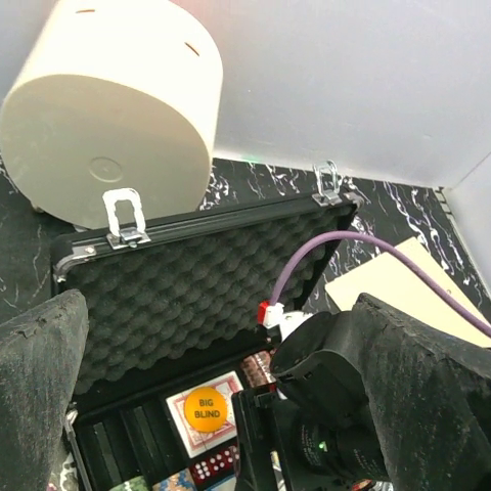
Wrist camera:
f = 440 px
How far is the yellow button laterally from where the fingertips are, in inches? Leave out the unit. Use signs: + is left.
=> 0.8
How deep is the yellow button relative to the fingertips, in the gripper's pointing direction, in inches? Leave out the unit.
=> 3.9
